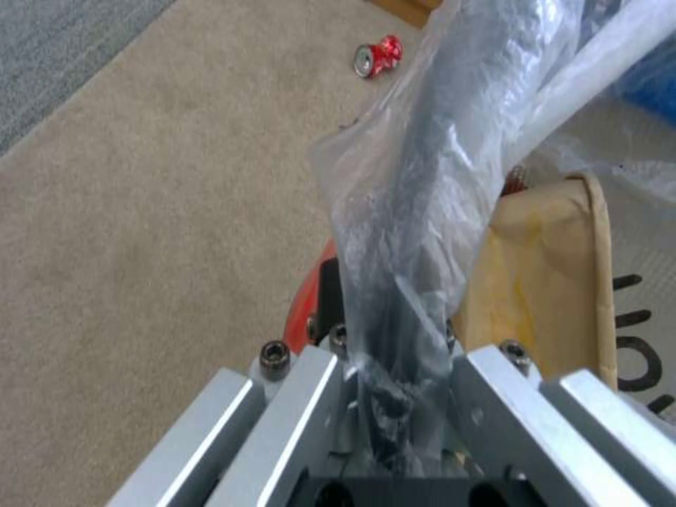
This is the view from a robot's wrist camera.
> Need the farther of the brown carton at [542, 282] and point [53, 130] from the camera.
point [53, 130]
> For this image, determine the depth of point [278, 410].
approximately 74 mm
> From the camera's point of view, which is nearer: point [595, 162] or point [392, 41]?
point [595, 162]
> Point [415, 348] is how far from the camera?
approximately 92 mm
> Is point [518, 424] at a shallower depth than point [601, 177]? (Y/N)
Y
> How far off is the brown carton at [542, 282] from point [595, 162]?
approximately 50 mm
